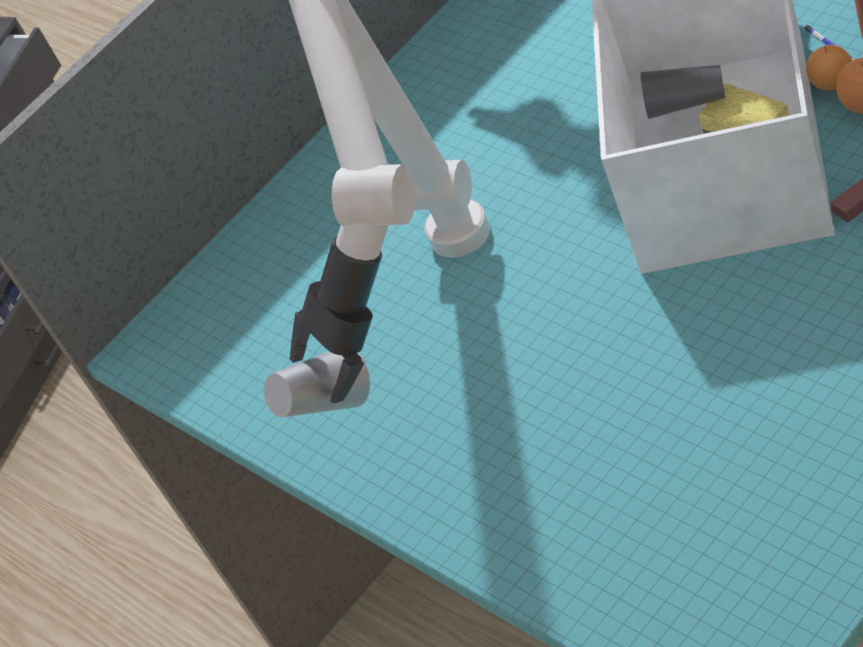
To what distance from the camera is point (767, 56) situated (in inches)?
109.70

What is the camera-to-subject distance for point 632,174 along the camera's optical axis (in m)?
2.454

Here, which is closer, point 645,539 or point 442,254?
point 645,539

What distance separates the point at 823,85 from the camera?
267.9cm

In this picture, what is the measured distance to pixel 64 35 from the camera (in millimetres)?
4941

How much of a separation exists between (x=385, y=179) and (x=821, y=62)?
2.708ft

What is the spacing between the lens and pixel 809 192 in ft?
8.111

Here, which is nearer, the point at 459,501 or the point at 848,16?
the point at 459,501

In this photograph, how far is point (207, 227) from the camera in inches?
113.85

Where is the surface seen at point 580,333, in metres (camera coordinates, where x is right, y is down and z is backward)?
(0.197, 0.014, -2.555)

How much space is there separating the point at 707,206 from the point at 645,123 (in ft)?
1.033

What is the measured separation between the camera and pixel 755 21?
274.1 centimetres

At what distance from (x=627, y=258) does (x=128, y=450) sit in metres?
1.599

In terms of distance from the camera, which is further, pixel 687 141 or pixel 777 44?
pixel 777 44

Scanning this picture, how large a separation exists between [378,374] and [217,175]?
454 mm

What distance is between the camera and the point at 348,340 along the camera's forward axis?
2.223 meters

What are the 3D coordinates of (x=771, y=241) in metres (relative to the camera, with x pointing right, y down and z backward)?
(0.447, -0.108, -2.540)

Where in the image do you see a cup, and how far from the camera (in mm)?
[313, 387], 2270 mm
